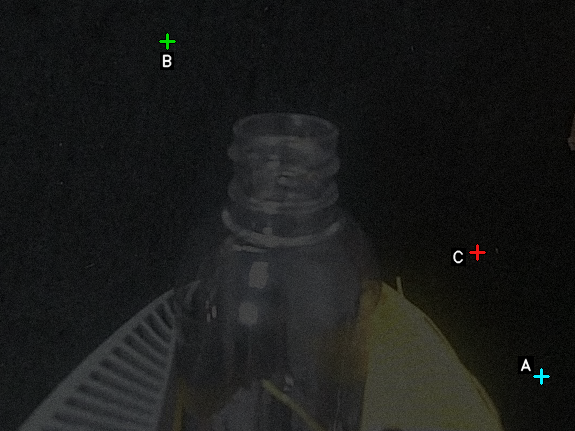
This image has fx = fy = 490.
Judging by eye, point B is 16.9 cm from the camera.
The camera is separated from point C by 17.2 cm.
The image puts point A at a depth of 17.2 cm.
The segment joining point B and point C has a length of 12.9 cm.
